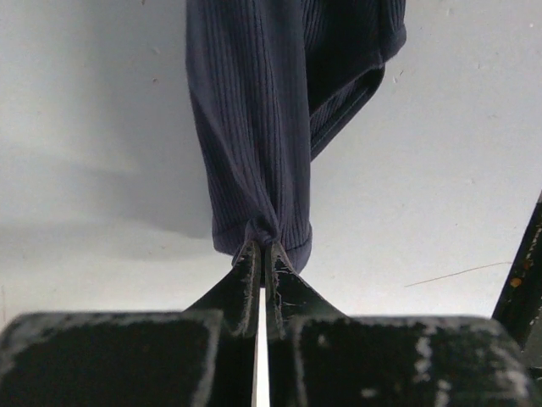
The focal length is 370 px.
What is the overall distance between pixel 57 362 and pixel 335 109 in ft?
0.566

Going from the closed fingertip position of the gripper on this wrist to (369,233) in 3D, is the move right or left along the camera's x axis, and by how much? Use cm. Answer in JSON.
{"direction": "right", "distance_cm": 6.2}

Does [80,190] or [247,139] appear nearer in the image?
[247,139]

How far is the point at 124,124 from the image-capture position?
18.1cm

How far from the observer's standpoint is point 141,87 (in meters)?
0.177

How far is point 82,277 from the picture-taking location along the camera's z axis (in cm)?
20.3

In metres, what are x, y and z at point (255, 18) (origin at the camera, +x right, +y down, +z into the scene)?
(-0.006, -0.074, 0.145)

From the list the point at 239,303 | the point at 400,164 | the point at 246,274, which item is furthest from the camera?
the point at 400,164

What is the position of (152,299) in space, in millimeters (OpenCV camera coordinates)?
(-70, 56, 213)

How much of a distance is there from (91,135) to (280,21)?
0.106 metres

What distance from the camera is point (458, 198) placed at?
22.1 cm

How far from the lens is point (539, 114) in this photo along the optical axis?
0.211 metres

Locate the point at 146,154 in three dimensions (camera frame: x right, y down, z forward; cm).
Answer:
(-6.4, -2.5, 18.7)

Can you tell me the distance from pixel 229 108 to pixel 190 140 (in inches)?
1.69

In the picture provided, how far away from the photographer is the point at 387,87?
19.4cm

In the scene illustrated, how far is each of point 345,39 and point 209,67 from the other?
0.066 metres

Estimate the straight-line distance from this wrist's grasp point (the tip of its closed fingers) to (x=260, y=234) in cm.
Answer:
1.1

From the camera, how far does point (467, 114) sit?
205 millimetres

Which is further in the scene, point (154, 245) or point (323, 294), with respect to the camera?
point (323, 294)

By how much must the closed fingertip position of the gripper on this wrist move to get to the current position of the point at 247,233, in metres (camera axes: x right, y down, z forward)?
(-0.008, -0.006, 0.013)

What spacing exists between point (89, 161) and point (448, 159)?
7.79 inches

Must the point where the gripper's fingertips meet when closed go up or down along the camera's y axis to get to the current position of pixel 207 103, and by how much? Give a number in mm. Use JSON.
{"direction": "up", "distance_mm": 61}

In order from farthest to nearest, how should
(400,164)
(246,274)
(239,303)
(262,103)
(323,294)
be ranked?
(323,294) → (400,164) → (262,103) → (246,274) → (239,303)

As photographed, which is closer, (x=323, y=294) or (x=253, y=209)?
(x=253, y=209)

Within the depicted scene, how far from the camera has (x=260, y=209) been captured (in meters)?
0.160

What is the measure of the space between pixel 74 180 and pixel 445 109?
203 millimetres

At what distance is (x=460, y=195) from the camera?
221 millimetres
